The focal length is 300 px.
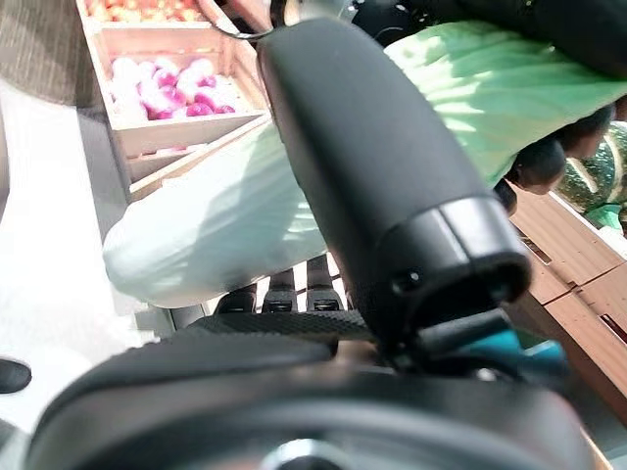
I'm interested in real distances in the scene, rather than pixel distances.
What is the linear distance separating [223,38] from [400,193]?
38.92 inches

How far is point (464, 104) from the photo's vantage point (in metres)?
0.10

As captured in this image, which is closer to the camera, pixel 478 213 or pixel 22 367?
pixel 478 213

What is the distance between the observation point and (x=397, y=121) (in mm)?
60

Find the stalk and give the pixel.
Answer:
(216, 230)

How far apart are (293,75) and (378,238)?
1.81 inches

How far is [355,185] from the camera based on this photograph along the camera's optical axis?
0.06 m

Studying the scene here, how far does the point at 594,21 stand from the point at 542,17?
1.4 centimetres

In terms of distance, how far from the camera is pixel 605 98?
0.294ft

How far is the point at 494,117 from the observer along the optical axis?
0.317ft

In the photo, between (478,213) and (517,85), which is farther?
(517,85)

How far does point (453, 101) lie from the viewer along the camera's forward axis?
100mm

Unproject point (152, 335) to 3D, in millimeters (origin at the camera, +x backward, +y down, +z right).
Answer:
(-790, 276, -413)

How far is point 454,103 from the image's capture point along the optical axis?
99 millimetres

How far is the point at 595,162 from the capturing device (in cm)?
33.2

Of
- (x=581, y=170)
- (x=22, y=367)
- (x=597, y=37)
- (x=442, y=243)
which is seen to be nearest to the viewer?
(x=442, y=243)

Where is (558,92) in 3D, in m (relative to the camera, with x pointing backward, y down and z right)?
(-0.092, -0.043, 0.077)
